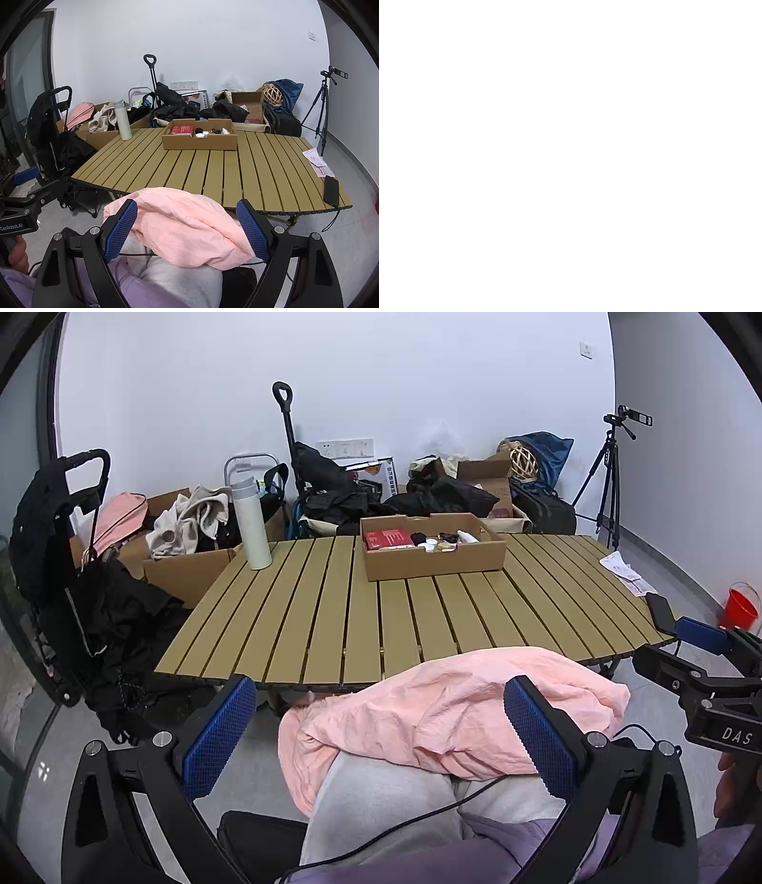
The distance from the camera to the spot at 241,181 comes out to 0.43 m.
The depth of the spot at 206,94 exceeds that of the spot at 183,152 by 0.53 m.
The distance between the lens and the spot at 92,92 is 1.35 m.
The range from the camera to the spot at 193,131 is 0.69 m.
In this image, the depth of the spot at 200,78 is roughly 1.10 m.
